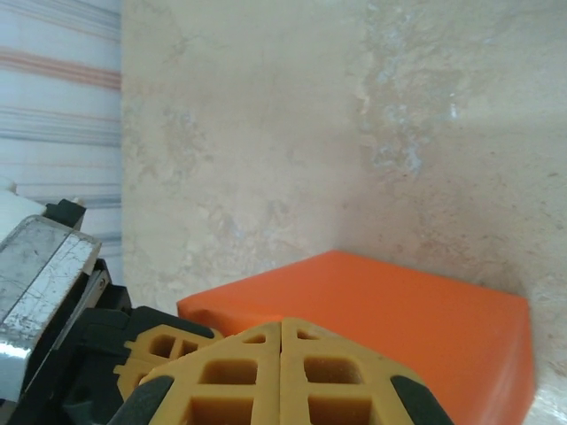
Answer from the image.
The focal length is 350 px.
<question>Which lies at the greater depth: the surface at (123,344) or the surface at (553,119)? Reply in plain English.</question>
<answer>Farther: the surface at (553,119)</answer>
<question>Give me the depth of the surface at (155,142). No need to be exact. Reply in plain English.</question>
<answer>Maybe 537 millimetres.</answer>
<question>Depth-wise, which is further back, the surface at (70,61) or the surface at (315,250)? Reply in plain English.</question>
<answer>The surface at (70,61) is the farther one.</answer>
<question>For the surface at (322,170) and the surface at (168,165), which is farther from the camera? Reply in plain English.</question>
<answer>The surface at (168,165), I'd say.</answer>
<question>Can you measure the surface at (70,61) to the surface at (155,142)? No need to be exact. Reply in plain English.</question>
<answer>Somewhere around 226 millimetres.</answer>
